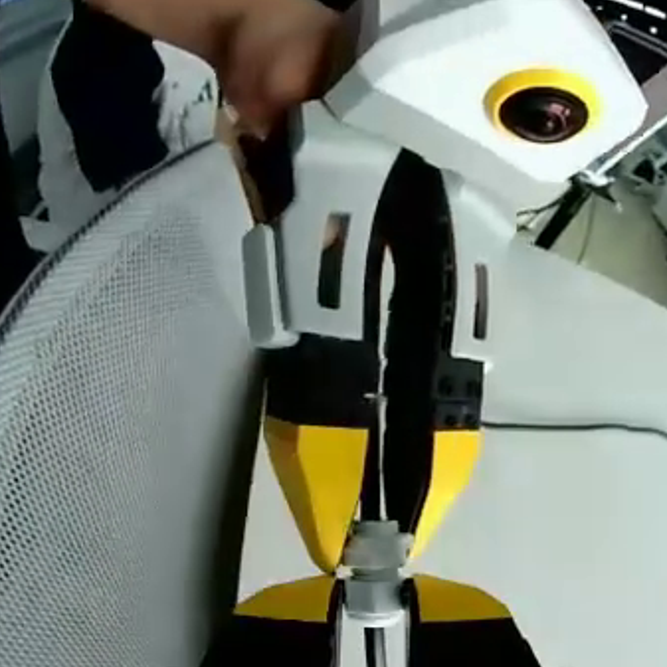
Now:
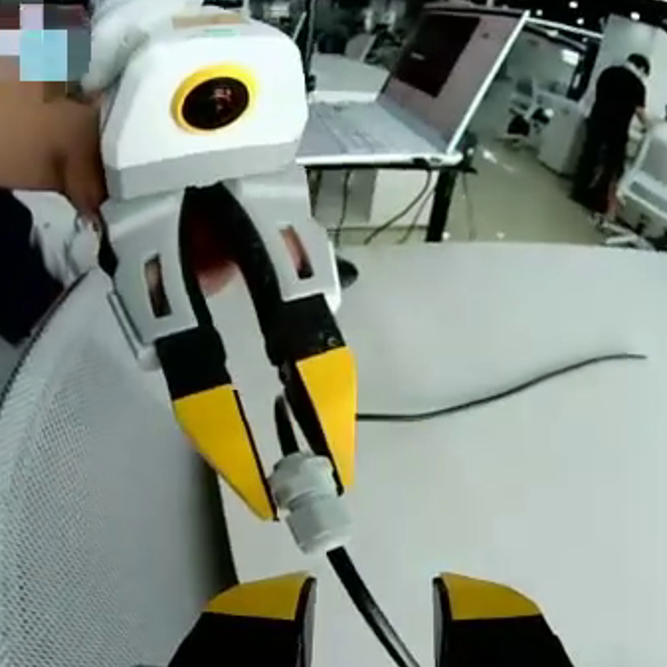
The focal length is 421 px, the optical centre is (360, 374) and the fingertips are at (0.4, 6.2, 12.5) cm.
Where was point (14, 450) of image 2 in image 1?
[64, 304]
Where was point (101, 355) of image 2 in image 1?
[192, 232]
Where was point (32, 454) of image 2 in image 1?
[82, 315]
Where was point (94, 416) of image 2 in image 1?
[164, 290]
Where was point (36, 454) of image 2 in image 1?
[87, 316]
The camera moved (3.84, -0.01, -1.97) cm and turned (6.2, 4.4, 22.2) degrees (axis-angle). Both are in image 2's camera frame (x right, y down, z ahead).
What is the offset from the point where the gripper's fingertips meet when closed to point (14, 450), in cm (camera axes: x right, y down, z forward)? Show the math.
Match in image 1: (64, 304)
Lens distortion: too large to triangulate
Depth by eye ≈ 17.7 cm
Right of the camera ≈ -19.7 cm
Down from the camera ≈ 4.3 cm
Offset = (right, down, depth) - fingertips = (-19.7, 4.3, 17.7) - (0.4, 6.2, 12.5) = (-20.1, -1.9, 5.2) cm
Would the fingertips close on that exact spot? no
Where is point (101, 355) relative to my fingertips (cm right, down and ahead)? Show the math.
Match in image 1: (192, 232)
Lens distortion: too large to triangulate
Depth by eye ≈ 27.3 cm
Right of the camera ≈ -19.4 cm
Down from the camera ≈ -1.5 cm
Offset = (right, down, depth) - fingertips = (-19.4, -1.5, 27.3) - (0.4, 6.2, 12.5) = (-19.8, -7.7, 14.8) cm
Would the fingertips close on that exact spot? no
